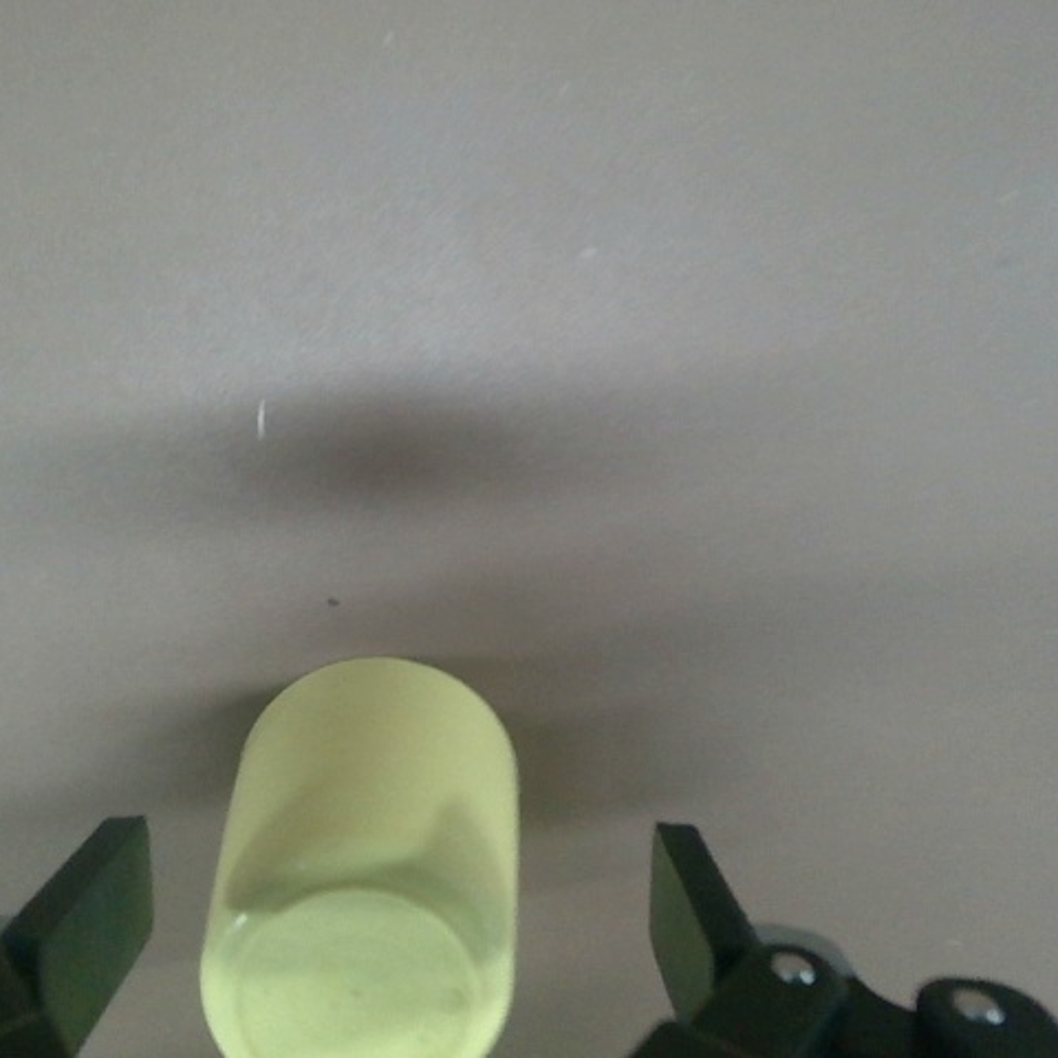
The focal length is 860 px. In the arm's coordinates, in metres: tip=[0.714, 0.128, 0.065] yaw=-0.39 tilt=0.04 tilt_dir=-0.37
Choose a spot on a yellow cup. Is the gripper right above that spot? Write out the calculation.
Yellow cup: pixel (360, 926)
Going straight down, the gripper lands at: (410, 842)
Offset right in the picture ≈ -0.008 m
Offset up in the picture ≈ -0.007 m
Picture right, in the arm's axes = (cos(yaw), sin(yaw)) = (cos(-0.39), sin(-0.39)) = (0.925, -0.380)
Picture up, in the arm's axes = (-sin(yaw), cos(yaw)) = (0.380, 0.925)
Move = offset right * picture right + offset up * picture up = -0.008 * (0.925, -0.380) + (-0.007) * (0.380, 0.925) = (-0.010, -0.003) m
New position = tip + move = (0.714, 0.128) + (-0.010, -0.003) = (0.704, 0.125) m
Distance to move = sqrt((-0.010)^2 + (-0.003)^2) = 0.010 m
Lined up (within 0.02 m)? 0.010 < 0.02, so yes
